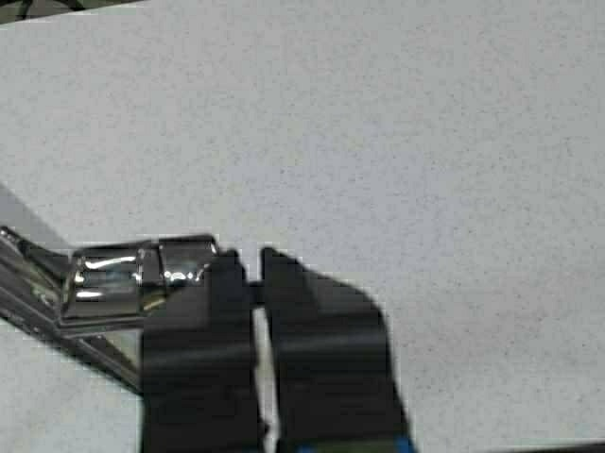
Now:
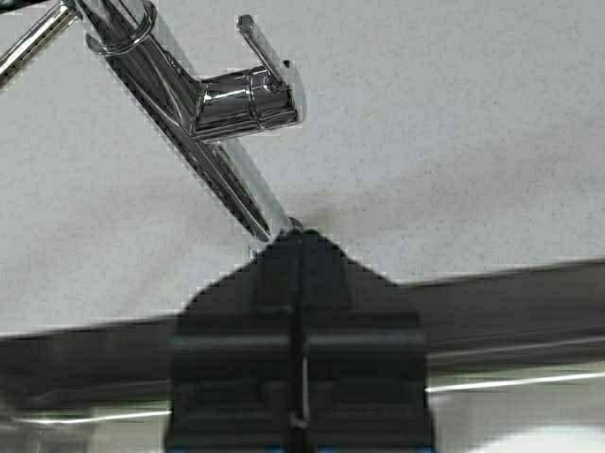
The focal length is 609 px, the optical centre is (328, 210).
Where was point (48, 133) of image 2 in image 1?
out of view
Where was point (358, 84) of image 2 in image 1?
[217, 205]
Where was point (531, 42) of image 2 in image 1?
[418, 160]
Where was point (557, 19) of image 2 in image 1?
[446, 132]
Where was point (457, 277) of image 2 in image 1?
out of view
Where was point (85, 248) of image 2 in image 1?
out of view
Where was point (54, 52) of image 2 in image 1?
out of view
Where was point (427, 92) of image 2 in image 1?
[298, 219]
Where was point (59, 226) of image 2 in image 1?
out of view
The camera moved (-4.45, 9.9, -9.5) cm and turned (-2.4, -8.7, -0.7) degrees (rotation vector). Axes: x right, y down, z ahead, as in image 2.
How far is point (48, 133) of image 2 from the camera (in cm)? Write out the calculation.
In image 1: out of view, so can't triangulate
Estimated depth ≈ 68.6 cm
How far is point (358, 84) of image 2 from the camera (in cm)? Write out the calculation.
In image 1: (217, 205)
Lens distortion: small
Corrected for the turn = (217, 205) rotated by (2.4, 8.7, 0.7) degrees = (311, 179)
Shift in y = 179 − 84 = 95 px
Pixels from centre = 179 − 210 = -31 px
Depth = (focal length × move down − pixels from centre × move ahead) ÷ shift = (609 × 9.9 − (-31) × (-9.5)) ÷ 95 = (6029.1 − 294.5) ÷ 95 = 5734.6 ÷ 95 = 60.4 cm
